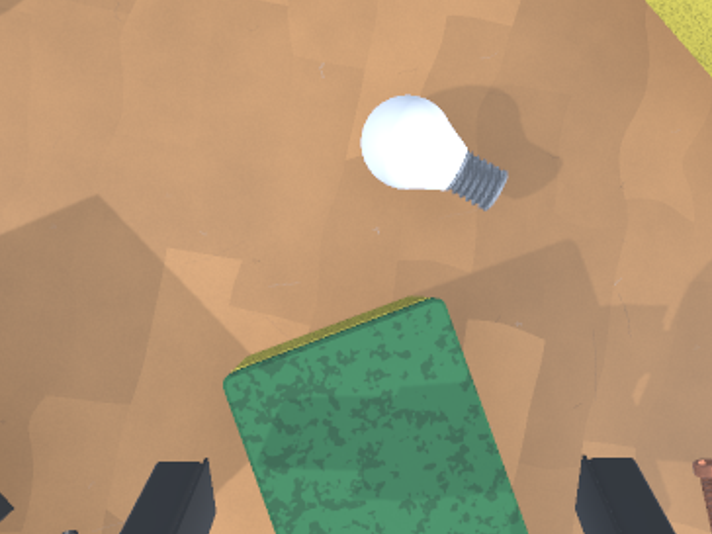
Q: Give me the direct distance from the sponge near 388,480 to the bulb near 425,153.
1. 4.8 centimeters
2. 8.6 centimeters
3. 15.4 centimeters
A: 2
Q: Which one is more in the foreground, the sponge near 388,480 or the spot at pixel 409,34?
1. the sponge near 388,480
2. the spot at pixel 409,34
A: 1
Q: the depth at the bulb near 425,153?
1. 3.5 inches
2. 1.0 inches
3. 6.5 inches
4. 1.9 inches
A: 3
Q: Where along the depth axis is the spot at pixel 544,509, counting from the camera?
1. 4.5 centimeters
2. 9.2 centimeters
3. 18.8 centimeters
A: 3
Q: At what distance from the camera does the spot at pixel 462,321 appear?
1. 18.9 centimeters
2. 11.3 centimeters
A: 1
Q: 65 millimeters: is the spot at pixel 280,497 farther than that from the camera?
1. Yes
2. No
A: 1
